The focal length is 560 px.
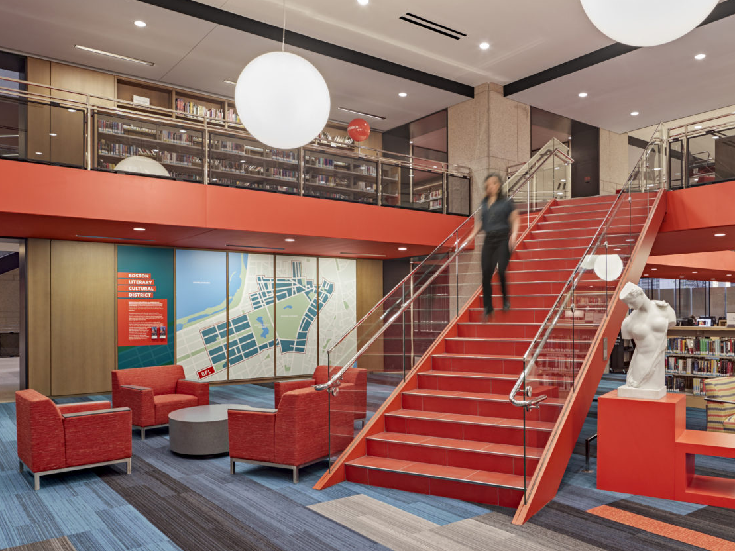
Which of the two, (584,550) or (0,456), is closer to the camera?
(584,550)

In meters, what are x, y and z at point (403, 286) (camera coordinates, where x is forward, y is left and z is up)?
(7.39, -0.48, -0.14)

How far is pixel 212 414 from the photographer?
6.91 m

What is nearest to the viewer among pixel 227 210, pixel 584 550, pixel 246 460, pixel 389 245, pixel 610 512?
pixel 584 550

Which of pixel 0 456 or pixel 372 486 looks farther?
pixel 0 456

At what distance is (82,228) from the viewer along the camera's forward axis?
859cm

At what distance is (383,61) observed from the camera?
1129 centimetres

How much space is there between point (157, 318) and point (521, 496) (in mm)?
8707

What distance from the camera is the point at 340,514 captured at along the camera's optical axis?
461cm

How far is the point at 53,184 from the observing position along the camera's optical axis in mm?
7466

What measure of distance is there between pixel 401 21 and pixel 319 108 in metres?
6.16

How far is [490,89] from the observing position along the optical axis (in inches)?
487

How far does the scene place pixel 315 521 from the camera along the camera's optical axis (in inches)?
176

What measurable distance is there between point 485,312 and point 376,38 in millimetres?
6552

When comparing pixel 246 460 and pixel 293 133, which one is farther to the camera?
pixel 246 460

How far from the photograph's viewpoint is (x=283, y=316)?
13.1 metres

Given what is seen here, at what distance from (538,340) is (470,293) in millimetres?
3002

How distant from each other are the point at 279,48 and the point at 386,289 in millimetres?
6585

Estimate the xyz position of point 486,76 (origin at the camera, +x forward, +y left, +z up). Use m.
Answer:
(12.07, -2.55, 4.27)

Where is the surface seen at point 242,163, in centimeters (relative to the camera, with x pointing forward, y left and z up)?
(896, 196, 177)

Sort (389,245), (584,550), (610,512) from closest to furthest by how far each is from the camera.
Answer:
1. (584,550)
2. (610,512)
3. (389,245)

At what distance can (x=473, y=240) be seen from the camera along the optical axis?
7890mm

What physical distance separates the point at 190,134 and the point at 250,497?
560 centimetres
